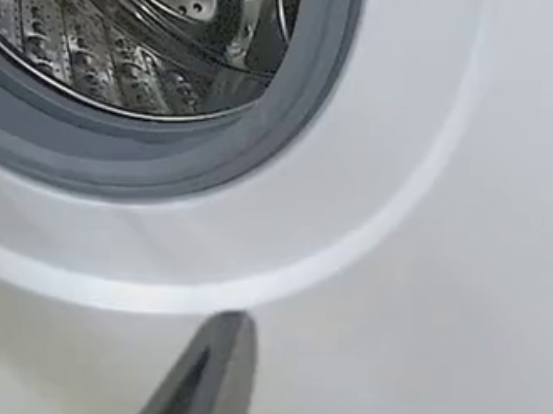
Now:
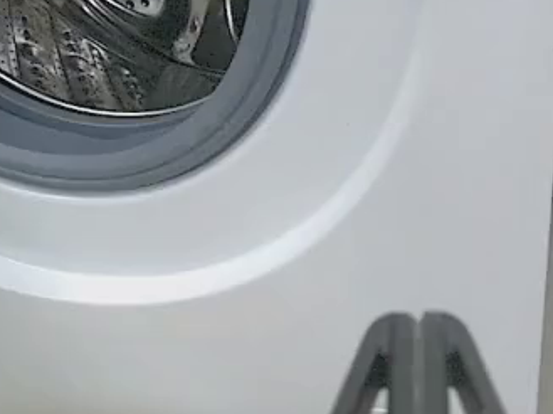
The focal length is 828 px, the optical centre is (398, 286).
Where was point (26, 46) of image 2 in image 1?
[79, 54]
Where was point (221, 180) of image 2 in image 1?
[274, 184]
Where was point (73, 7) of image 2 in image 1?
[126, 14]
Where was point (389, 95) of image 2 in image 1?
[449, 89]
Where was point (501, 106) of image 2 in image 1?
out of view
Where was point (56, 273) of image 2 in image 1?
[109, 283]
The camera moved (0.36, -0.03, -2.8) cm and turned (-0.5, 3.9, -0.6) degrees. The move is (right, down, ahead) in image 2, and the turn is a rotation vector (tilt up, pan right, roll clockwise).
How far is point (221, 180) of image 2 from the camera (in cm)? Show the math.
Same point in image 1: (274, 184)
Lens distortion: small
Corrected for the turn = (274, 184) rotated by (0.5, -3.9, 0.6) degrees = (217, 174)
Parallax in y = 174 − 180 = -6 px, too small to triangulate
Estimated depth ≈ 52.2 cm
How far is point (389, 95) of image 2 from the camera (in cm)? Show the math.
Same point in image 1: (449, 89)
Lens distortion: small
Corrected for the turn = (449, 89) rotated by (0.5, -3.9, 0.6) degrees = (395, 82)
Parallax in y = 82 − 95 = -13 px
Pixels from centre = 82 − 286 = -204 px
Depth = (focal length × move down − pixels from centre × move ahead) ÷ parallax = (828 × (-0.03) − (-204) × (-2.8)) ÷ (-13) = (-24.84 − 571.2) ÷ (-13) = -596.04 ÷ (-13) = 45.8 cm
